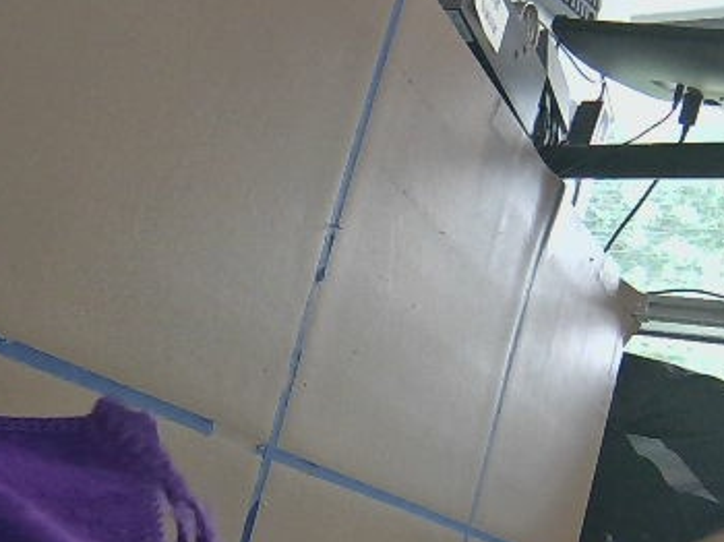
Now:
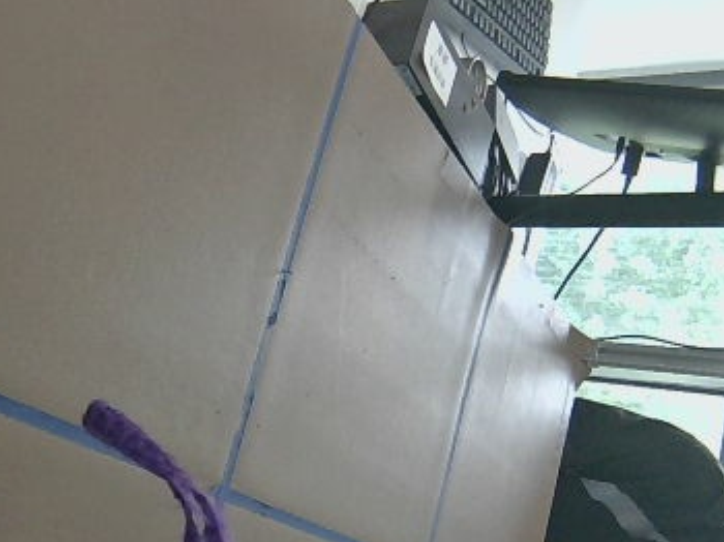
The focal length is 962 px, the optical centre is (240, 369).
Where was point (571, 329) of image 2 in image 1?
[622, 284]
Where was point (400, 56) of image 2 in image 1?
[451, 1]
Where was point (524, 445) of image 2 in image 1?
[571, 401]
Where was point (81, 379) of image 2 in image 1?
[129, 338]
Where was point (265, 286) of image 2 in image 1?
[313, 241]
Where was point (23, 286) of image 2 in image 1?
[70, 243]
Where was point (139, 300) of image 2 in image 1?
[186, 257]
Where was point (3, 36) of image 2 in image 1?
out of view
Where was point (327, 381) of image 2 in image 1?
[375, 338]
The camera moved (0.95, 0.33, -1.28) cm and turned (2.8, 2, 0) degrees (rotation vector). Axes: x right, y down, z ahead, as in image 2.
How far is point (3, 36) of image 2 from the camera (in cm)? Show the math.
Match in image 1: out of view, so can't triangulate
Depth ≈ 49.4 cm
